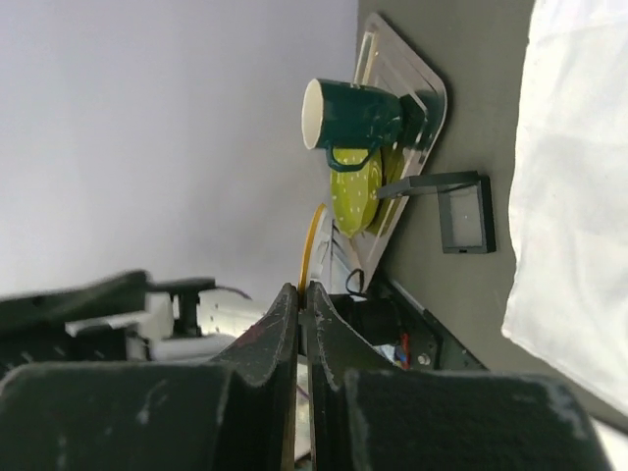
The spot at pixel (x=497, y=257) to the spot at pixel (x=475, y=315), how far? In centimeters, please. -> 6.8 centimeters
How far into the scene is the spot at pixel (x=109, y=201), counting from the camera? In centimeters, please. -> 67.0 centimeters
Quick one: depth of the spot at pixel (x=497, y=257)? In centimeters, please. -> 33.7 centimeters
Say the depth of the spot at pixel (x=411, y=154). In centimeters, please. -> 46.6 centimeters
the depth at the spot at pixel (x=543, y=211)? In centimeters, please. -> 28.2 centimeters
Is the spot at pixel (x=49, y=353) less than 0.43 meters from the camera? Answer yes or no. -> yes
